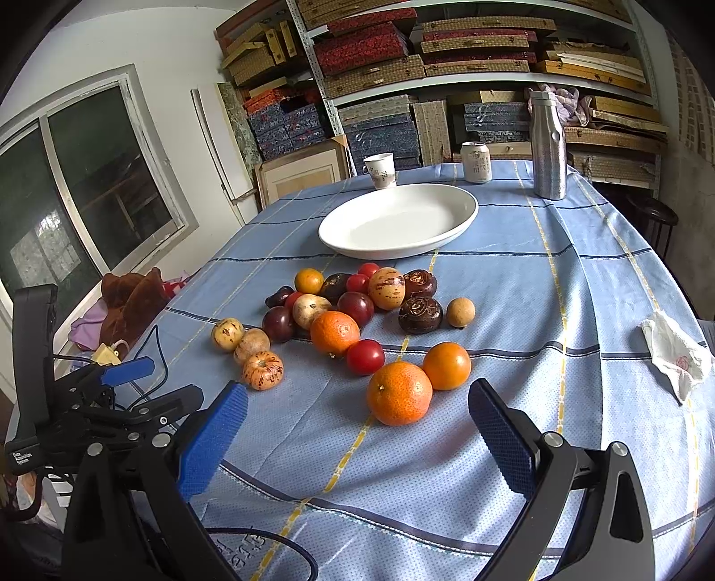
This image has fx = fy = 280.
Q: Need depth of the surface at (564, 313) from the camera. (in mm) Format: JSON
A: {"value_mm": 208}
Q: For the log: distance between the surface at (287, 83) and the surface at (418, 248) in mm? Format: JSON
A: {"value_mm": 1780}
Q: If I'm looking through this camera, how far away is the surface at (287, 83) in mm? Format: JSON
A: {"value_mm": 1321}
Q: How far apart, point to point, are the surface at (343, 316) and the surface at (199, 240) in mm? Format: JSON
A: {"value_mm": 1453}
Q: Give me the depth of the surface at (343, 316). (in mm) Format: JSON
A: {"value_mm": 252}
Q: Find the depth of the surface at (418, 248). (in mm) Format: JSON
A: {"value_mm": 327}
